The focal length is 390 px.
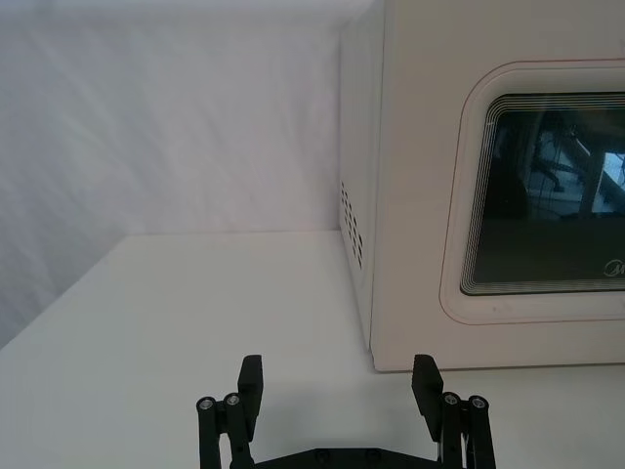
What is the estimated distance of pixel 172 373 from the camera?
0.277 m

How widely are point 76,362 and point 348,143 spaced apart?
29.7 cm

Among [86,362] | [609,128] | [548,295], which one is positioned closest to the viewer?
[609,128]

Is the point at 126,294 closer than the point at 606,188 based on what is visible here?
No

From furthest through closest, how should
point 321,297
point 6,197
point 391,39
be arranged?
point 6,197, point 321,297, point 391,39

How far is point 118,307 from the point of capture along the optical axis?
36.3 centimetres

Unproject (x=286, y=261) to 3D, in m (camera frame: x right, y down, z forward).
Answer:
(-0.034, 0.031, 0.452)

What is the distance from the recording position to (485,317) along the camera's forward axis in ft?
0.803

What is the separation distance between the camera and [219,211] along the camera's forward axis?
530mm

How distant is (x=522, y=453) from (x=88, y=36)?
1.820 feet

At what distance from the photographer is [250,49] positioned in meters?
0.450

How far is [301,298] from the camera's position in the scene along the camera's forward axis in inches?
14.66

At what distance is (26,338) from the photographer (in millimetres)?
319

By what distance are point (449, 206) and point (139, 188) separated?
430mm

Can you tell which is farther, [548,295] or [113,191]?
[113,191]

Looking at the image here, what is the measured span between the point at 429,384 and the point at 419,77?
140 millimetres

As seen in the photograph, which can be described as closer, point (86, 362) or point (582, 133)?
point (582, 133)

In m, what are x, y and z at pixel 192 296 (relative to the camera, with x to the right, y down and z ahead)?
(-0.121, 0.061, 0.380)

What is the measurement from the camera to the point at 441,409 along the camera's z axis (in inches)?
5.66

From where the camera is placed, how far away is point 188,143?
49.1cm

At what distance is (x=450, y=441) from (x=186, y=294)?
308mm

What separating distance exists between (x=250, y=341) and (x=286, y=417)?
85 millimetres

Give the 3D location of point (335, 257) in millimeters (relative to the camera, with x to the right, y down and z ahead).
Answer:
(23, 27, 458)
